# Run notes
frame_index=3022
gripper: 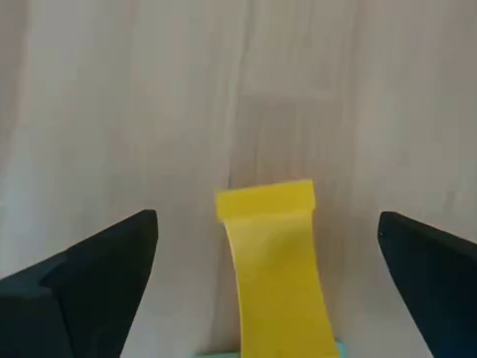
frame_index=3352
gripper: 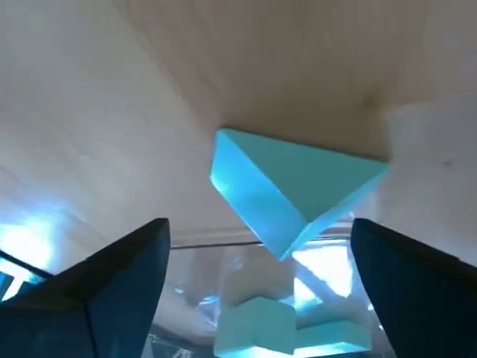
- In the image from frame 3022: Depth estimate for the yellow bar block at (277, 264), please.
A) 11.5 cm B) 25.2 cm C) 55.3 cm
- A) 11.5 cm
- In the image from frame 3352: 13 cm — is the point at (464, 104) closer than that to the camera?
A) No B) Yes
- B) Yes
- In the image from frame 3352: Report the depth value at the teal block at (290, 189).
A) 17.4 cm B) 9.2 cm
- B) 9.2 cm
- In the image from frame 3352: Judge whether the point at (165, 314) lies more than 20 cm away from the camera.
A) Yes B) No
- A) Yes
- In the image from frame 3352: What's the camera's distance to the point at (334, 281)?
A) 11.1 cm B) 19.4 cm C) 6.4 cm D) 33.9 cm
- B) 19.4 cm
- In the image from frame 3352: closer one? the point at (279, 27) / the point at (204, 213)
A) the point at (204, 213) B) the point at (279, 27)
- B) the point at (279, 27)
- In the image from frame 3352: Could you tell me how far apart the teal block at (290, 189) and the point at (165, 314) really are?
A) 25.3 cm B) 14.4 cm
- A) 25.3 cm
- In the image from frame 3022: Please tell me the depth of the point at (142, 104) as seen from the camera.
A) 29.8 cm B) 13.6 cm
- B) 13.6 cm
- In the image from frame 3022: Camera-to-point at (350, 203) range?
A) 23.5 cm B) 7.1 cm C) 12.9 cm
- C) 12.9 cm
